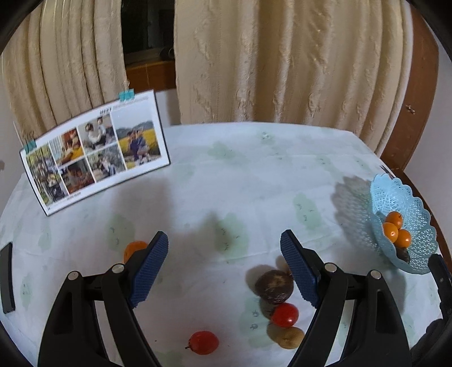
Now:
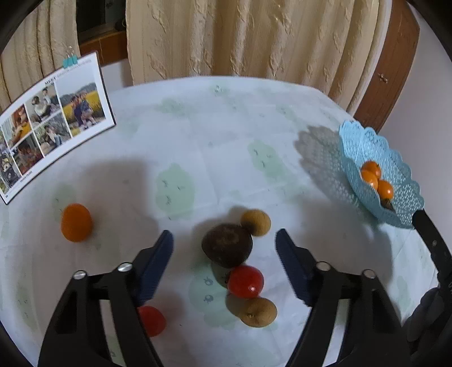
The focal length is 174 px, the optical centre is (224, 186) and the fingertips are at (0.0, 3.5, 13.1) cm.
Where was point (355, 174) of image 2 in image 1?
[378, 225]
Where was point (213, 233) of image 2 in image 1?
[265, 277]
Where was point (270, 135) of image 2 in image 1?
[311, 188]
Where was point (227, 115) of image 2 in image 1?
[274, 166]
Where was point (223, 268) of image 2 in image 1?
[270, 304]
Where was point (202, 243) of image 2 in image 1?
[255, 285]
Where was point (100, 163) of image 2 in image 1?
[158, 202]
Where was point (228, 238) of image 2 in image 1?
[277, 283]
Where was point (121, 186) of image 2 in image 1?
[183, 229]
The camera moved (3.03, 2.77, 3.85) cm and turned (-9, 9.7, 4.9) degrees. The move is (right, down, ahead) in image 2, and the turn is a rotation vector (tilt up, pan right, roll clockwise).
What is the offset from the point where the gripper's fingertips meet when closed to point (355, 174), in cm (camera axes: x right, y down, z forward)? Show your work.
In image 1: (378, 225)
Lens distortion: too large to triangulate
Depth by eye ≈ 16.2 cm
Right of the camera ≈ 15.5 cm
Down from the camera ≈ -1.5 cm
Offset = (right, down, depth) − fingertips = (15.5, -1.5, 16.2) − (0.0, 3.5, 13.1) = (15.5, -5.0, 3.1) cm
Between the fingers? no
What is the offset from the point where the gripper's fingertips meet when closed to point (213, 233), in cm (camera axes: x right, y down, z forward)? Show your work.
In image 1: (265, 277)
Lens distortion: too large to triangulate
Depth by eye ≈ 13.7 cm
Right of the camera = (x − centre x) × depth ÷ focal length = (213 − 224) × 13.7 ÷ 174 = -0.9 cm
Down from the camera = (y − centre y) × depth ÷ focal length = (233 − 186) × 13.7 ÷ 174 = 3.7 cm
Offset = (right, down, depth) − fingertips = (-0.9, 3.7, 13.7) − (0.0, 3.5, 13.1) = (-0.9, 0.2, 0.6) cm
Between the fingers? maybe
